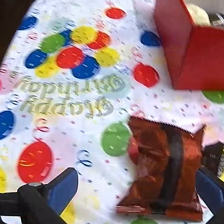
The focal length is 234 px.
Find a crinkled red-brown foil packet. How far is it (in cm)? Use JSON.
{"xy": [165, 173], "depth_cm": 19.5}
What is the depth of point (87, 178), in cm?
23.4
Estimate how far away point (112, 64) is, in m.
0.339
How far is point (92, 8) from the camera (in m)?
0.438
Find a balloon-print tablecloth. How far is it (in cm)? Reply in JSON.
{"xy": [65, 101], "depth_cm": 29.2}
